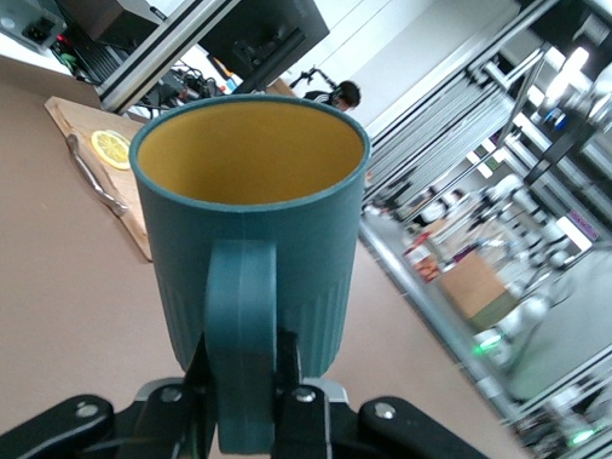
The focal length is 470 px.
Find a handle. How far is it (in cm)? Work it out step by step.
Location: (240, 321)
Endpoints: (206, 347), (275, 347)
Size in pixels = 275 - 206 = 69 px
Real size ~ 1.6 cm
Depth = focal length * real size / size in pixels = 470 * 1.6 / 69 = 10.9 cm
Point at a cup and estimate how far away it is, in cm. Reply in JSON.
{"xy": [250, 181], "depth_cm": 18.9}
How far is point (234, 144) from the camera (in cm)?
18.2
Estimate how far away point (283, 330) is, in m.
0.143
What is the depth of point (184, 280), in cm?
13.7
